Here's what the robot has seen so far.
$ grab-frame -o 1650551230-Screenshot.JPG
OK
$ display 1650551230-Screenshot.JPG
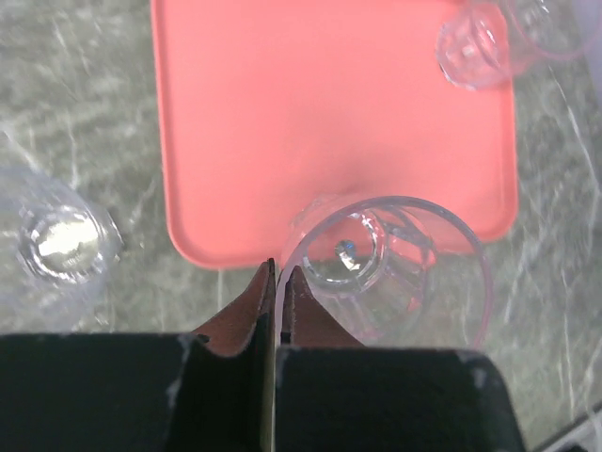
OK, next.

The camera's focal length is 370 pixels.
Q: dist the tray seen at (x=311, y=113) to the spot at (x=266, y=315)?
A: 0.232 m
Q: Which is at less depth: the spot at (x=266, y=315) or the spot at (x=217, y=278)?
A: the spot at (x=266, y=315)
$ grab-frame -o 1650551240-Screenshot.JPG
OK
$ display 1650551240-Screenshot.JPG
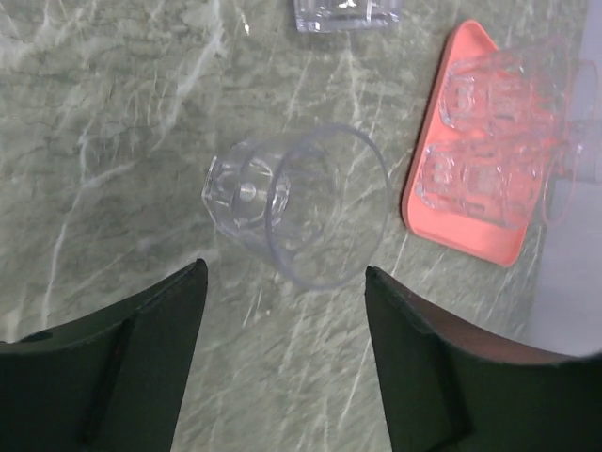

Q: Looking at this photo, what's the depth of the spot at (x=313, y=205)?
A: 0.292 m
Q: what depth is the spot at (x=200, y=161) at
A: 0.229 m
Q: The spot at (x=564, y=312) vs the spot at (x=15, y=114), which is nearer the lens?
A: the spot at (x=15, y=114)
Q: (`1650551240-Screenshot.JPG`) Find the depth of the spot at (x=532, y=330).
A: 0.706 m
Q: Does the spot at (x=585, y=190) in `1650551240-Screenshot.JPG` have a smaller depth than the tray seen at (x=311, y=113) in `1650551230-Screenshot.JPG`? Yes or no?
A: no
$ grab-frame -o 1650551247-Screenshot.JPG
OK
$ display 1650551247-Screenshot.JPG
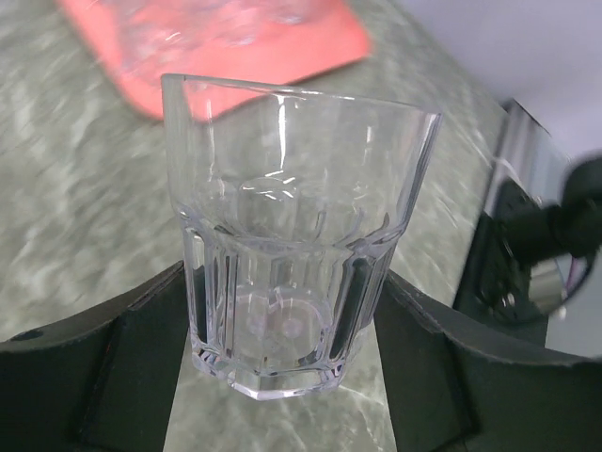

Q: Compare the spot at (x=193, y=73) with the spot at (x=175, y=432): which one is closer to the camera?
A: the spot at (x=175, y=432)
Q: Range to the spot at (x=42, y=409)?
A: 0.062 m
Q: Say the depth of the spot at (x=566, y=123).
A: 0.593 m
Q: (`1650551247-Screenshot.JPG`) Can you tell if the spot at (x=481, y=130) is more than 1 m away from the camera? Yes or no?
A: no
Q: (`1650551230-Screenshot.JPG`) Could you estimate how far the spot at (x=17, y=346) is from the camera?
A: 0.033 m
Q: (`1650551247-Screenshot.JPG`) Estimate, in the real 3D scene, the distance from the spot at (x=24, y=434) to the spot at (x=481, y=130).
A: 0.582 m
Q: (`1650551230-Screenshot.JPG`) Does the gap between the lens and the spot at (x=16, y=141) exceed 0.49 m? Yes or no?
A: no
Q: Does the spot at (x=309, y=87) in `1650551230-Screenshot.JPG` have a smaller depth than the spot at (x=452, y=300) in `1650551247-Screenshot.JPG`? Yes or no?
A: yes
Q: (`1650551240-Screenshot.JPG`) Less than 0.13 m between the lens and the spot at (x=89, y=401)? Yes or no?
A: yes
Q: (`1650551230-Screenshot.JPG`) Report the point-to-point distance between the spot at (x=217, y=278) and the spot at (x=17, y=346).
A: 0.251 m
